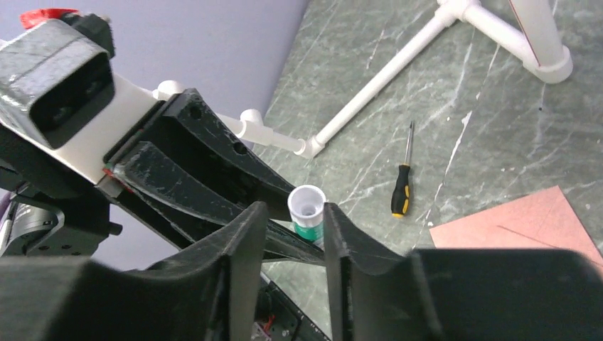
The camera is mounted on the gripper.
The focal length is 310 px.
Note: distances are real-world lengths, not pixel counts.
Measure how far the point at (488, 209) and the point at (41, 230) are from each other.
0.477m
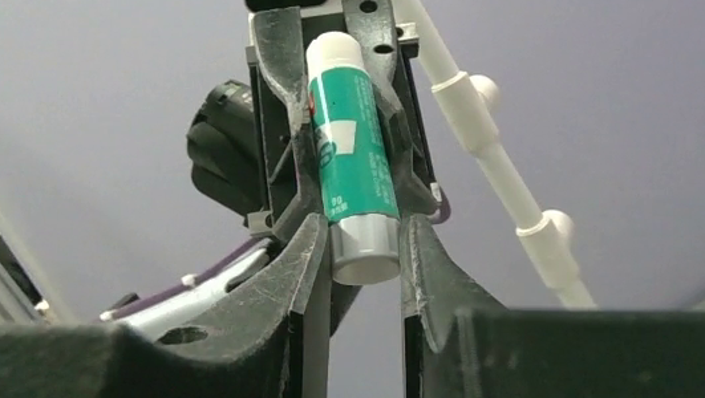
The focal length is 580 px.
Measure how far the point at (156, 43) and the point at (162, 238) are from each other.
0.255m
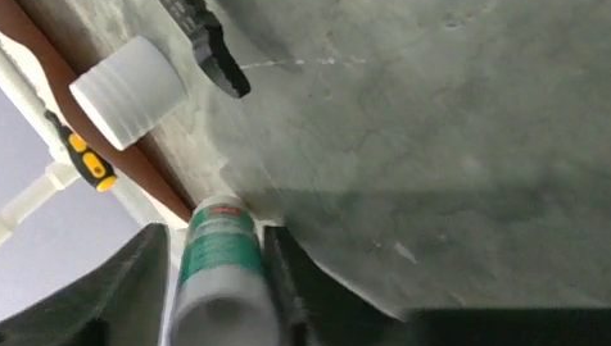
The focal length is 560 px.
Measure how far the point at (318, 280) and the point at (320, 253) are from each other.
0.037m
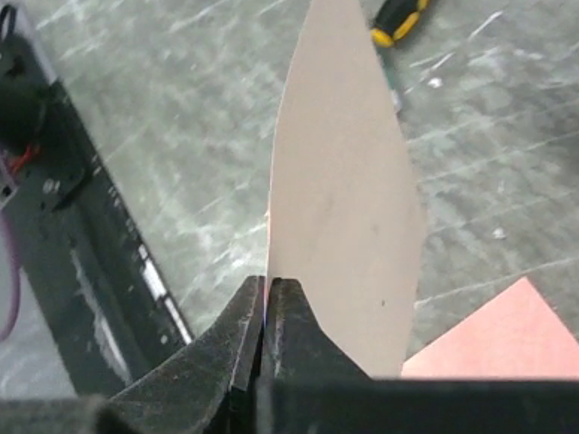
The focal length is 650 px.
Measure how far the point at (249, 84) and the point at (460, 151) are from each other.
0.180m
